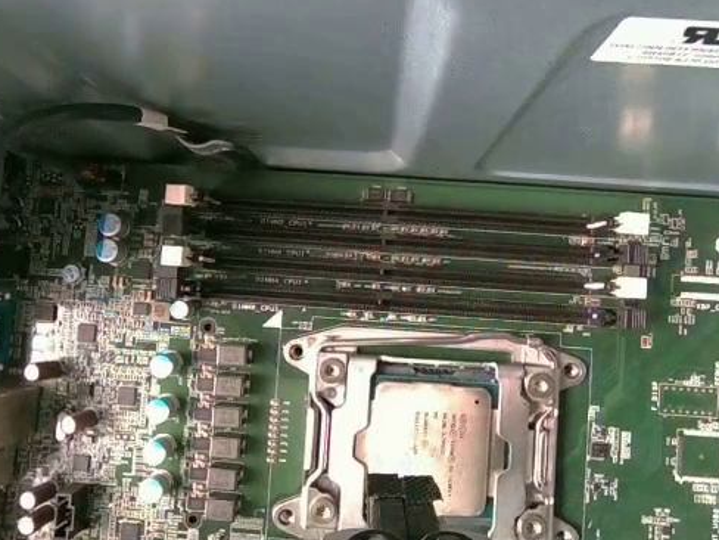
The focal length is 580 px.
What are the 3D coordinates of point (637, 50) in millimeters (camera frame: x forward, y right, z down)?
(98, 47, -37)

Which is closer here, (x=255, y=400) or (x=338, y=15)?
(x=338, y=15)

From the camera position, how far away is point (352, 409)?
0.20 m

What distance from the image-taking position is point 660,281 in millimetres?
201

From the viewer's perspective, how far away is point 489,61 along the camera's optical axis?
0.349 ft

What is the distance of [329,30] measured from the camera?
0.351 feet

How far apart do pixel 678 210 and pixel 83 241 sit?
0.21m

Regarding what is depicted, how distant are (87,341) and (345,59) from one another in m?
0.14

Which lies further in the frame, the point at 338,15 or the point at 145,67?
the point at 145,67

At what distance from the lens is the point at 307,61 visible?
12.2 cm

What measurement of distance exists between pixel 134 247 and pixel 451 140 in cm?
11.8

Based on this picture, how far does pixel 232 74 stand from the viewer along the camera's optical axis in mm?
133

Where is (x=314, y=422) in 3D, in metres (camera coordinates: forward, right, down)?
(0.199, -0.015, 0.051)

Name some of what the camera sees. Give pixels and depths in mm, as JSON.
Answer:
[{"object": "grey case wall", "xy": [329, 55], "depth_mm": 119}, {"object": "cpu cover", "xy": [426, 357], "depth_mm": 200}]

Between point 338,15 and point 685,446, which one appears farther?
point 685,446

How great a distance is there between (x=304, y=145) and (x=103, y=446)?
125 mm

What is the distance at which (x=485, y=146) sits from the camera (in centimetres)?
16.4

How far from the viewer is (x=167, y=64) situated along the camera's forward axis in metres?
0.13
